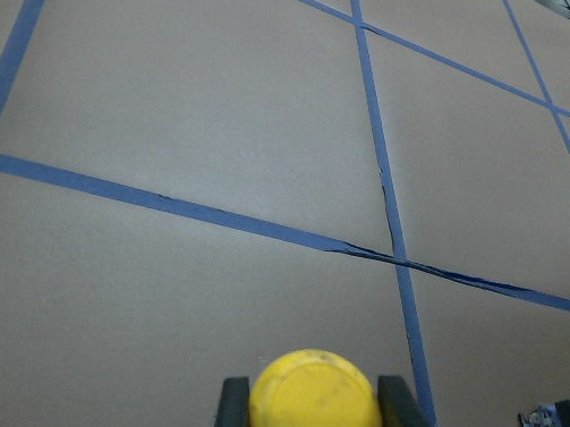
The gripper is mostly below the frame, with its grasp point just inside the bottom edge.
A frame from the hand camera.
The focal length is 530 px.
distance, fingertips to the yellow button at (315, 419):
2.6 centimeters.
